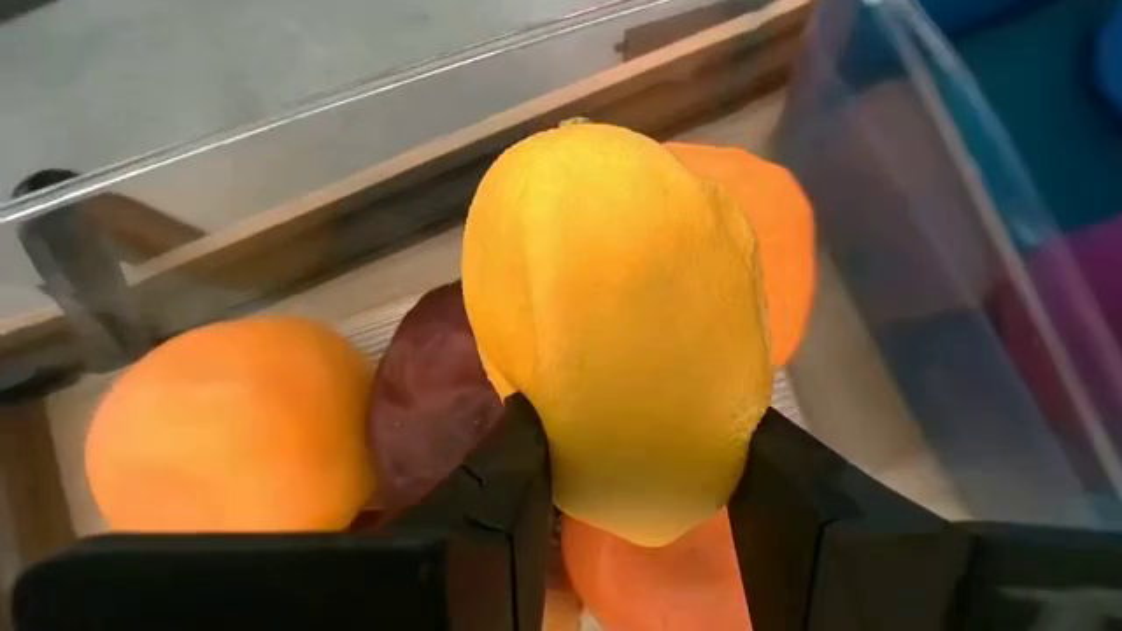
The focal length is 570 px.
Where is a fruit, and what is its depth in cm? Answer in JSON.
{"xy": [614, 277], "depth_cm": 8.5}
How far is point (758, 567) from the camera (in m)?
0.081
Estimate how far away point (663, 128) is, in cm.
23.9
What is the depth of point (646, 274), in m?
0.085
